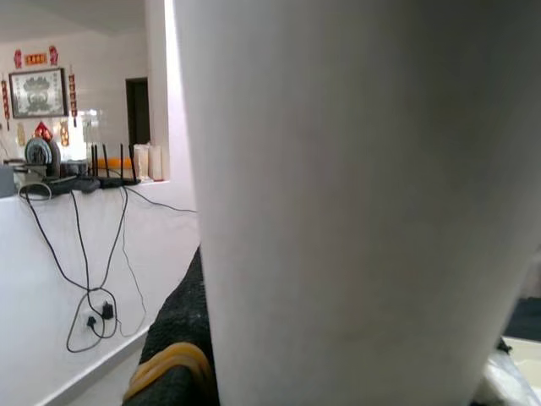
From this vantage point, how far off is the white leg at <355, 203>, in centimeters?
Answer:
Approximately 5.0 cm.
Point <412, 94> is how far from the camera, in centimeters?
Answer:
Approximately 4.7 cm.
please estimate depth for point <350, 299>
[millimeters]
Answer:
Approximately 53 mm.
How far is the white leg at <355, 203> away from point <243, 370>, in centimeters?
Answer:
Approximately 3.7 cm.
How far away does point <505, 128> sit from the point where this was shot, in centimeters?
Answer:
Approximately 4.8 cm.
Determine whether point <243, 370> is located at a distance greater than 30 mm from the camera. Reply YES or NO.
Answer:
YES.
